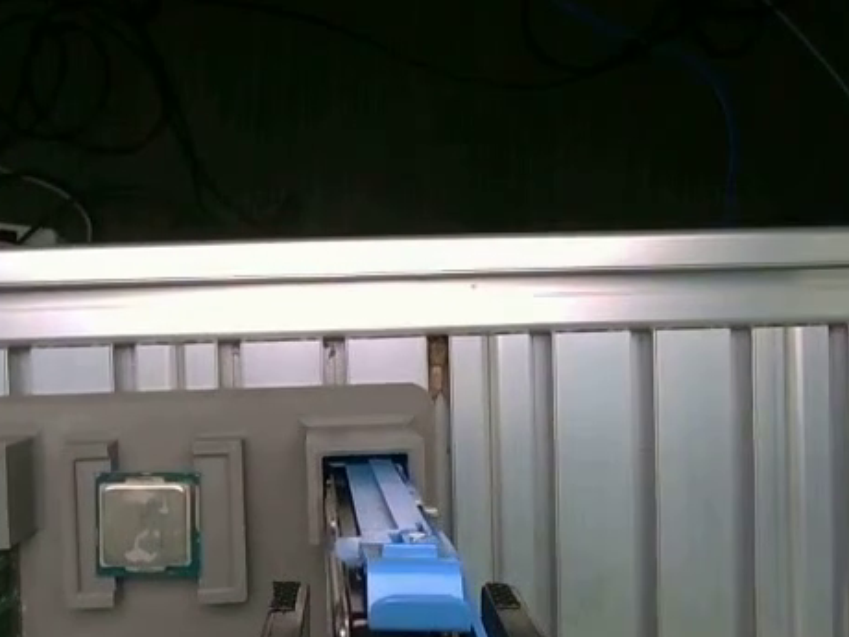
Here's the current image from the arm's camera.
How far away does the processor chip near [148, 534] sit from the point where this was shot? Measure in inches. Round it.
Depth: 10 inches.
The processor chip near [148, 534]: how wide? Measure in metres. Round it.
The processor chip near [148, 534]: about 0.03 metres.
